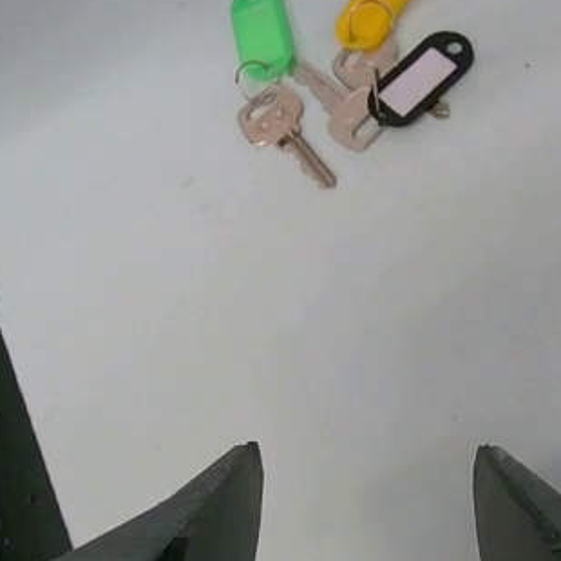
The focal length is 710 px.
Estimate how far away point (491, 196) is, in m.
0.259
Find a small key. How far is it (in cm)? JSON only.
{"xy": [268, 120], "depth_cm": 28.2}
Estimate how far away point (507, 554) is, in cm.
10.9
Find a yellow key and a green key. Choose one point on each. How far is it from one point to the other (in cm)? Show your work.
Yellow key: pixel (366, 24), depth ≈ 27.8 cm
Green key: pixel (265, 44), depth ≈ 28.5 cm
Gap across the image ≈ 4.1 cm
Depth gap = 28.5 - 27.8 = 0.7 cm
Total distance = √(gap across the image² + depth gap²) = √(4.1² + 0.7²) = 4.2 cm
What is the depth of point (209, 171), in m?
0.284
